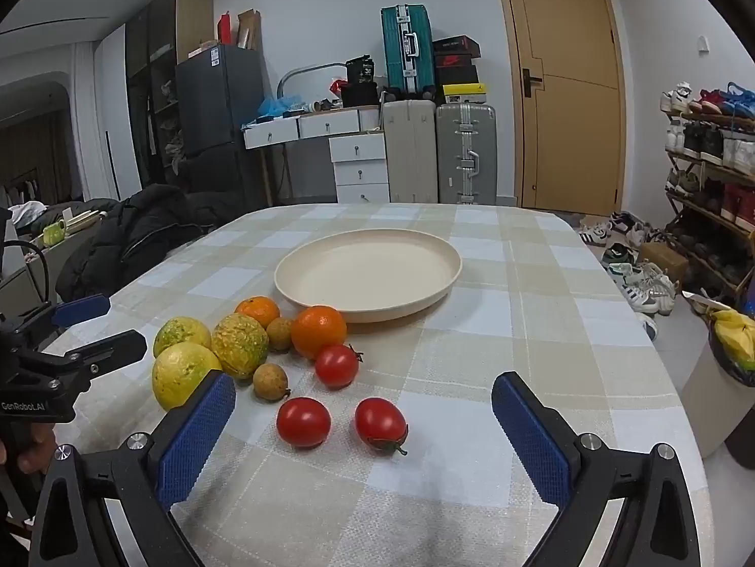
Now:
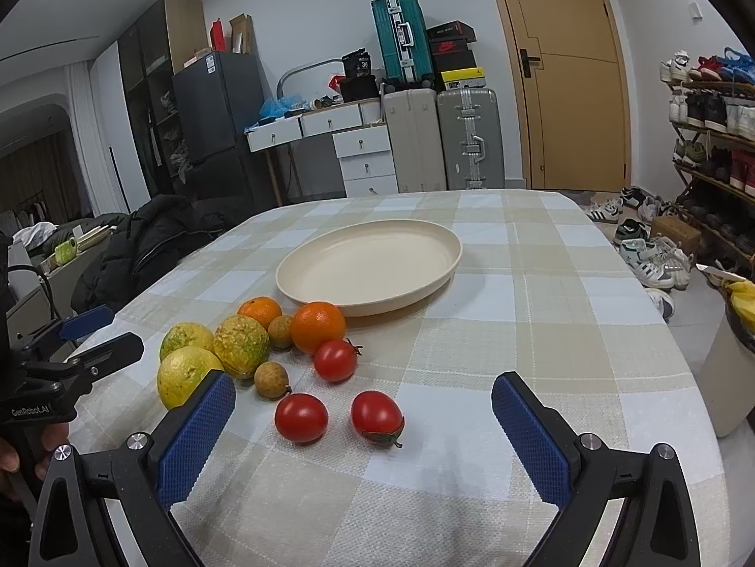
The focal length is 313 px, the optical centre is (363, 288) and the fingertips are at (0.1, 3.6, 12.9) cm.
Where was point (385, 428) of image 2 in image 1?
[390, 436]
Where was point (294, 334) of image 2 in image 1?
[295, 336]
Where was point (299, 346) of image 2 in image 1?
[299, 348]
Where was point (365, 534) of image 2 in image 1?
[370, 539]
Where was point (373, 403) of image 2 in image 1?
[378, 410]
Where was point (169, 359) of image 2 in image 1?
[167, 354]
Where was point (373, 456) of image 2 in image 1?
[376, 463]
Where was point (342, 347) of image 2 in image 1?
[344, 353]
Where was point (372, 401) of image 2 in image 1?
[377, 408]
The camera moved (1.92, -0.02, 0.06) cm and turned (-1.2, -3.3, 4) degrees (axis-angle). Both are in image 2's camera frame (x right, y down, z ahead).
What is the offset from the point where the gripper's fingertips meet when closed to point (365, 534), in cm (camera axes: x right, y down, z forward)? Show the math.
In image 1: (370, 539)
Lens distortion: too large to triangulate
Depth ≈ 12.7 cm
Right of the camera ≈ 0.1 cm
Down from the camera ≈ 12.9 cm
From the fingertips = (right, down, depth) - fingertips = (0.1, 12.9, 12.7) - (0.1, 3.6, 12.9) = (0.0, 9.3, -0.2) cm
Would closing now pinch that exact spot? no
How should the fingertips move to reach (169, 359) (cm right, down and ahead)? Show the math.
In image 1: (167, 354)
Lens distortion: too large to triangulate
Depth ≈ 18.2 cm
Right of the camera ≈ -13.4 cm
Down from the camera ≈ 4.9 cm
From the fingertips = (right, down, depth) - fingertips = (-13.4, 4.9, 18.2) - (0.1, 3.6, 12.9) = (-13.5, 1.3, 5.3) cm
Would closing now pinch that exact spot? no
